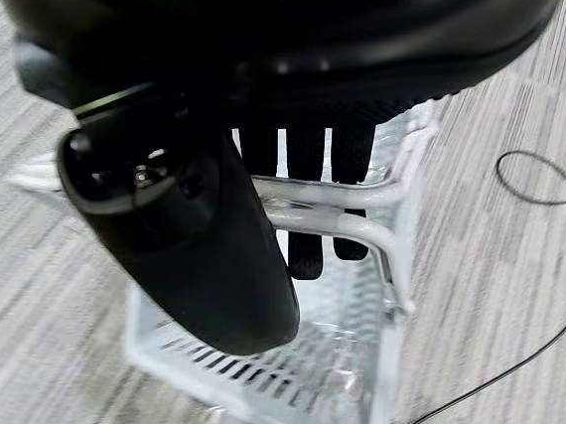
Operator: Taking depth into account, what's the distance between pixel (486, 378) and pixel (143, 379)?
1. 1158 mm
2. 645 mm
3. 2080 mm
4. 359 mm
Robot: 2. 645 mm
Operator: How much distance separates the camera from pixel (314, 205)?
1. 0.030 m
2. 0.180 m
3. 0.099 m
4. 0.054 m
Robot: 3. 0.099 m
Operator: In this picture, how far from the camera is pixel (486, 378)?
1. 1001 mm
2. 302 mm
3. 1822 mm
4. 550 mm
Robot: 4. 550 mm
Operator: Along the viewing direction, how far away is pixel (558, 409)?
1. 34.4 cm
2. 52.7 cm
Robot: 2. 52.7 cm
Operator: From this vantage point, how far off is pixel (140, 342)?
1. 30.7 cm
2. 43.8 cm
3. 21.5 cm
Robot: 1. 30.7 cm
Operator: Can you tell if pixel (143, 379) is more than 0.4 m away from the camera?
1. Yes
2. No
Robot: 1. Yes
